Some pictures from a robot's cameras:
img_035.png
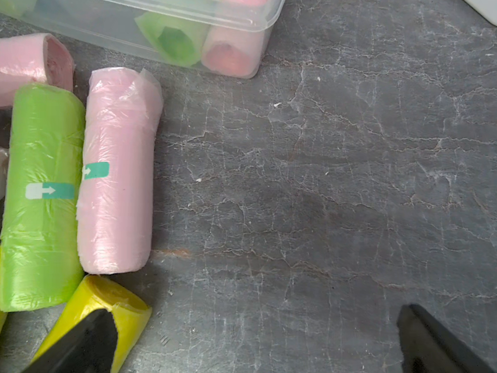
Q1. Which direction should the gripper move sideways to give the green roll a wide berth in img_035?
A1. Right

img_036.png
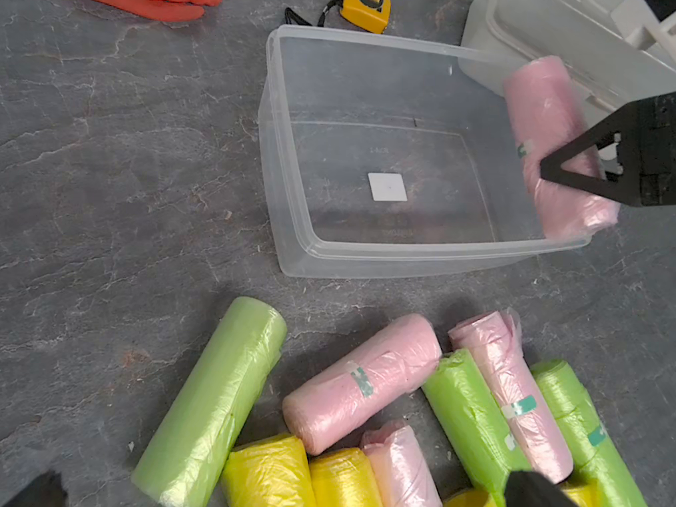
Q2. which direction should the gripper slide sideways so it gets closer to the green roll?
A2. Left

